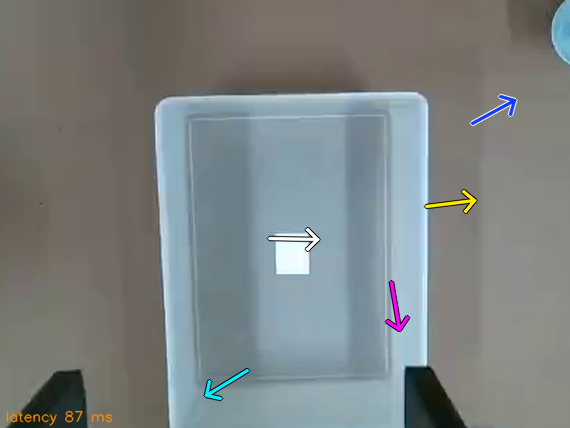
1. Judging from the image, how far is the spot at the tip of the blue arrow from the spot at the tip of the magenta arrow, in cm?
27.2
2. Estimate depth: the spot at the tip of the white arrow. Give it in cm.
58.9
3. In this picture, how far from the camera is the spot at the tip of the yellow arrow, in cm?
58.5
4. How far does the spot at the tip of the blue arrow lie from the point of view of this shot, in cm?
57.0
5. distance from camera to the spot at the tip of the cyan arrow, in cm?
59.4
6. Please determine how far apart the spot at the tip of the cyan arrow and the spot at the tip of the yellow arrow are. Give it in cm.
35.6
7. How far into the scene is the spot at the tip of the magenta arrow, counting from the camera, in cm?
57.8
